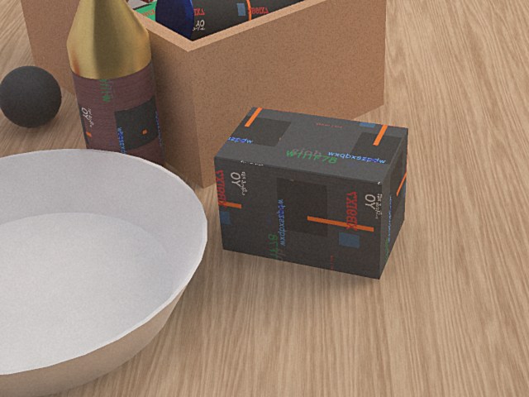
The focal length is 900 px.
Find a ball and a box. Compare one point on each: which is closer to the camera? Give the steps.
Ball: pixel (30, 97), depth ≈ 78.0 cm
Box: pixel (312, 190), depth ≈ 59.4 cm
Depths: 59.4 < 78.0
Closer to the camera: box
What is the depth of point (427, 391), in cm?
53.1
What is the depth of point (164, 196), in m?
0.659
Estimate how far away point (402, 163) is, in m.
0.628
